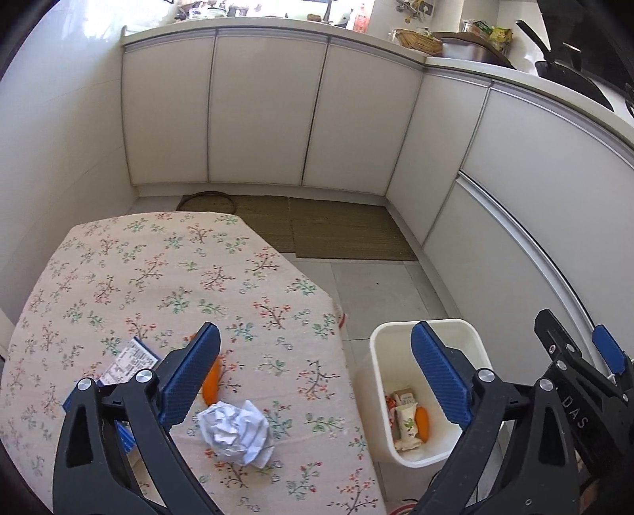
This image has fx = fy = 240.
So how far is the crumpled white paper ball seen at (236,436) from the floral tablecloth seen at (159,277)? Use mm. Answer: Approximately 285 mm.
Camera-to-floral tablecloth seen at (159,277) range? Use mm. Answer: Approximately 337 mm.
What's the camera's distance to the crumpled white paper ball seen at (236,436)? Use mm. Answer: Approximately 159 mm.
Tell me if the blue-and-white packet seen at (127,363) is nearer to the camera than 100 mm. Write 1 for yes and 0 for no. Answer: 0
